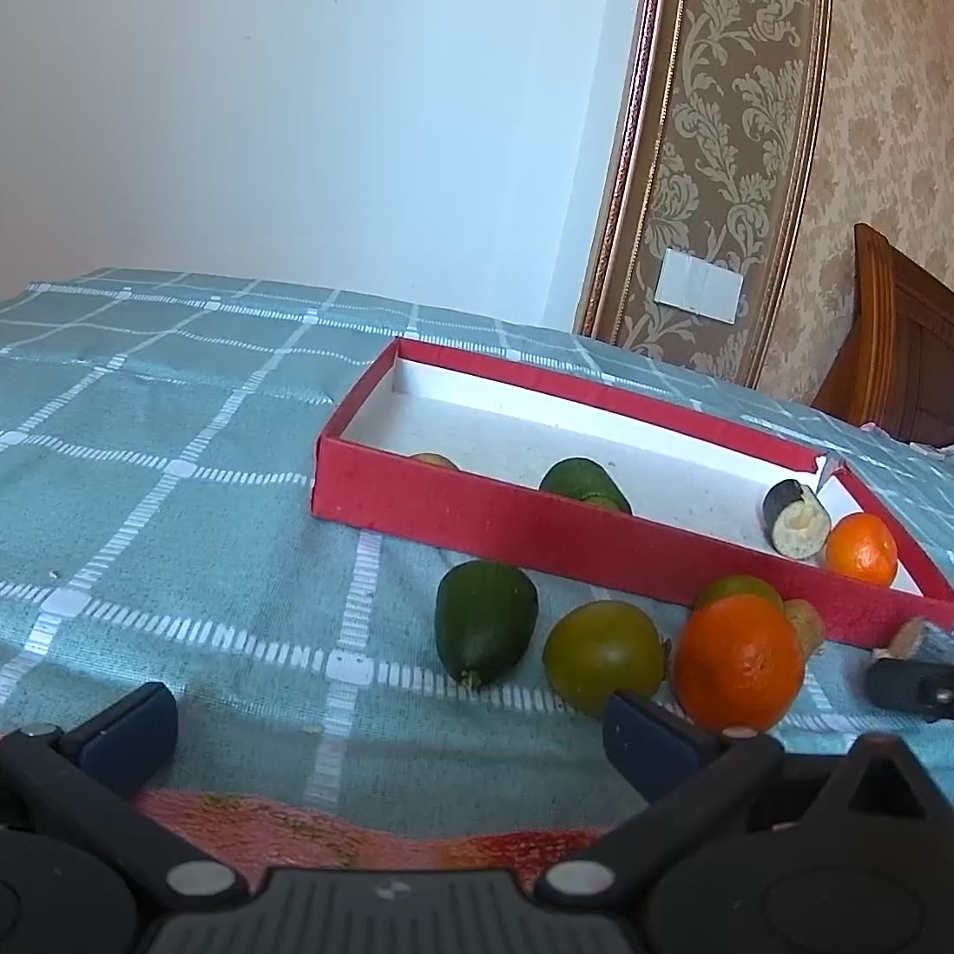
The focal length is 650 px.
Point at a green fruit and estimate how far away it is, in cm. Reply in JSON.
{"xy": [488, 602], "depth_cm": 18.3}
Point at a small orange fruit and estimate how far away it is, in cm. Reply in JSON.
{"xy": [859, 548], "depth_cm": 26.5}
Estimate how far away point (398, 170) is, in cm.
82.1
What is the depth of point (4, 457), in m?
0.254
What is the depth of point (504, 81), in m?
0.771
